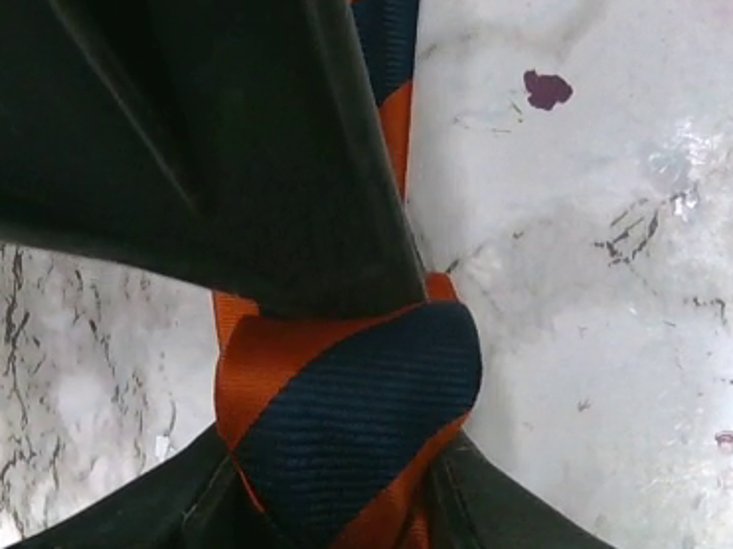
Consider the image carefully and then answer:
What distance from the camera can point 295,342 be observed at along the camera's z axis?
105 millimetres

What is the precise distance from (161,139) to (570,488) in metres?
0.104

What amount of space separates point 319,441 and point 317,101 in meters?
0.044

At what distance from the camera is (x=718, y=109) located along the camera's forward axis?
151 mm

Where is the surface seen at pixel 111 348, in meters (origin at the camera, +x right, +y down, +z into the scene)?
(-0.054, 0.016, 0.162)

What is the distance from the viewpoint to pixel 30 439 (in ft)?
0.534

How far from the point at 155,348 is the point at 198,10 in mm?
99

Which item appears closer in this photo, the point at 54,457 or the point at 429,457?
the point at 429,457

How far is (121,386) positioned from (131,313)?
0.015 m

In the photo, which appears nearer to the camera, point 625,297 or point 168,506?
point 168,506

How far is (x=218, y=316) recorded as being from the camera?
6.17 inches

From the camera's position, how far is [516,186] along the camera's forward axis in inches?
6.08

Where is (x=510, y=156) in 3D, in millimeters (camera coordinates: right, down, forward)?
(29, -23, 155)

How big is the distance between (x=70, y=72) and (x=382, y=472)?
6.2 cm

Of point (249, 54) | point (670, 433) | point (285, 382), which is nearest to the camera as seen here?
point (249, 54)

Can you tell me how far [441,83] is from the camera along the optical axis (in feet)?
0.520

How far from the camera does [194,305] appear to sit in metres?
0.161

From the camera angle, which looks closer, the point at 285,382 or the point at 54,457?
the point at 285,382

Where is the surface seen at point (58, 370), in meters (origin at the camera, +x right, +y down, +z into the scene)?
(-0.065, 0.020, 0.163)

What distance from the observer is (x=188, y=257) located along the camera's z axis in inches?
3.87

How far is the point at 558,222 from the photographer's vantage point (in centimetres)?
15.3

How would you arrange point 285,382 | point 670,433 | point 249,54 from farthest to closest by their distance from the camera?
point 670,433
point 285,382
point 249,54
